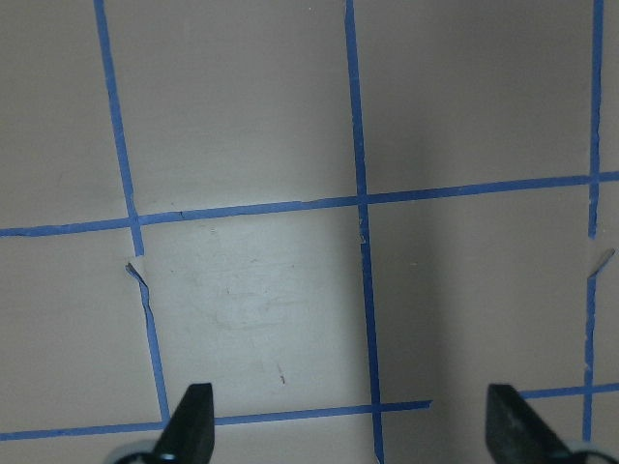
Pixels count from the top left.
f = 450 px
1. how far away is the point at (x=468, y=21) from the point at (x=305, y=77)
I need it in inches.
7
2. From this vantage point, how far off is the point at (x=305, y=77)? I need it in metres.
0.45
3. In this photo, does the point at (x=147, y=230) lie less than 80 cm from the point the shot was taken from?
yep
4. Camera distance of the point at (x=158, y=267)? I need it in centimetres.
49
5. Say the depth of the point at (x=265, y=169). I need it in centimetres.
47
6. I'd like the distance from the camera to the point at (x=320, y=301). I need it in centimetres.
49
